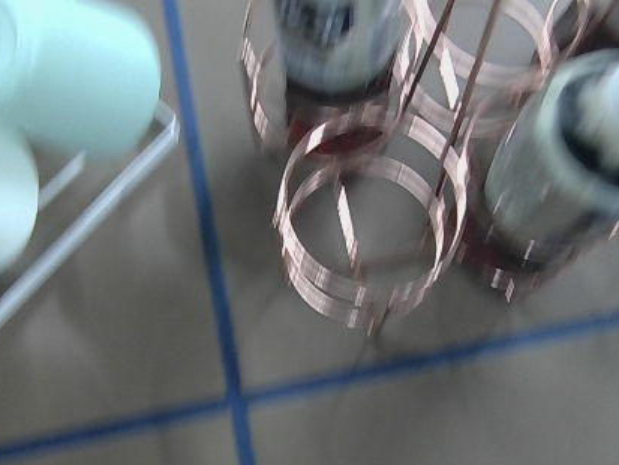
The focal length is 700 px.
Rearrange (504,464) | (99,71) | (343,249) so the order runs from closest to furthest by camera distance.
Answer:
(99,71)
(504,464)
(343,249)

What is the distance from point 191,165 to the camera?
1.473 feet

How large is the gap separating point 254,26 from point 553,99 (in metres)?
0.262

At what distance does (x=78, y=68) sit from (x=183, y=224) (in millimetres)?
142

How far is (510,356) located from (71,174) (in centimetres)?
29.4

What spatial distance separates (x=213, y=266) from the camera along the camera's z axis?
16.96 inches

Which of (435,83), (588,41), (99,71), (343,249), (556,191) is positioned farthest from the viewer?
(435,83)

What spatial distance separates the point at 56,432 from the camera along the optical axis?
402 millimetres

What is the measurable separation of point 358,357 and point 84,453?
0.548ft

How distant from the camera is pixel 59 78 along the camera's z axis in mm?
308

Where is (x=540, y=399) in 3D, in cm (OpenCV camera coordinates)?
(13.8, 10.0, 40.7)

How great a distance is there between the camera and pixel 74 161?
447 millimetres

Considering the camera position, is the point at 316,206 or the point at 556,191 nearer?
the point at 556,191

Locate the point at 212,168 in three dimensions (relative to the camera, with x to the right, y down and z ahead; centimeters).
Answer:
(-6.2, -4.0, 44.8)

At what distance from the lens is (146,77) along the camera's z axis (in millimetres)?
350

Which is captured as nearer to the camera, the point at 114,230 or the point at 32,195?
the point at 32,195

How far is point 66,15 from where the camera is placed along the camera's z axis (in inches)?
12.21

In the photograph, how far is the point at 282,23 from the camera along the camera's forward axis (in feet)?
1.038

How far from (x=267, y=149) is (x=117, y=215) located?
102mm

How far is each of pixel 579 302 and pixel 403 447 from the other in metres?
0.142

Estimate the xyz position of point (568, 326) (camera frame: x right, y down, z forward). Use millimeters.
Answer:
(159, 58, 421)

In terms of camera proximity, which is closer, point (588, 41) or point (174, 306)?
point (588, 41)

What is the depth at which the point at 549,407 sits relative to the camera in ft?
1.333
